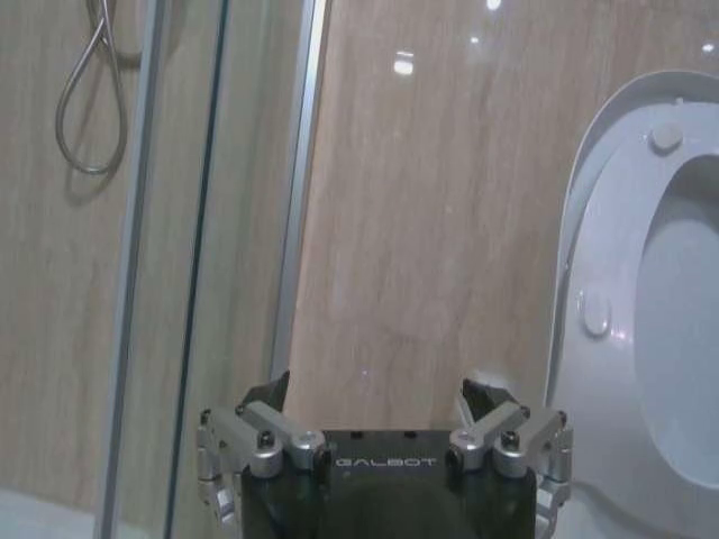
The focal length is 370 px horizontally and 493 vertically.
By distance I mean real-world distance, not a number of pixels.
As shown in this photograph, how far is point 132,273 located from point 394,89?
0.621 m

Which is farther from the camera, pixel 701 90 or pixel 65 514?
pixel 65 514

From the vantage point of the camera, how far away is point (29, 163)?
0.861 m

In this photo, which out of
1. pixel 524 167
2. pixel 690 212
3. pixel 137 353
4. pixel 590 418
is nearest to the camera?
pixel 137 353

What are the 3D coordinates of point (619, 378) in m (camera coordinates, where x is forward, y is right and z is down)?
(0.427, 0.302, 0.094)

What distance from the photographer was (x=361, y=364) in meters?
0.751

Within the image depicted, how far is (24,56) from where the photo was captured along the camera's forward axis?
859 millimetres

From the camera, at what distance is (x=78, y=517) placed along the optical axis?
86.0 cm

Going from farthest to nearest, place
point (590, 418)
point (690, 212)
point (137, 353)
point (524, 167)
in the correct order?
point (524, 167) > point (690, 212) > point (590, 418) > point (137, 353)

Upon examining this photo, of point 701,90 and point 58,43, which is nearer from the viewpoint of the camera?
point 701,90

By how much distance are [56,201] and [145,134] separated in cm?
77.6

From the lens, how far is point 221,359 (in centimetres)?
53.9

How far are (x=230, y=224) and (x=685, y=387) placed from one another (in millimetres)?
632

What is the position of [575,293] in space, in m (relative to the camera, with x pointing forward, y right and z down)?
(0.454, 0.265, 0.020)

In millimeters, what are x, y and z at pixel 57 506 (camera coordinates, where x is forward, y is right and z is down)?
(872, -738, 424)

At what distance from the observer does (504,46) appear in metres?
0.772

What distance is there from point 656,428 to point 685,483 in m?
0.071

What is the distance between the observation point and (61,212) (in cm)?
85.4

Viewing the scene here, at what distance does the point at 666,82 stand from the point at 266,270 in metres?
0.674

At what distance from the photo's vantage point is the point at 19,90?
86.1cm

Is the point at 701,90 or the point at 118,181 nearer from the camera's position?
the point at 701,90

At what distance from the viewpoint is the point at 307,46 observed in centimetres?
73.1

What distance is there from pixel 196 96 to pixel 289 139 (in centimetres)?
35.9
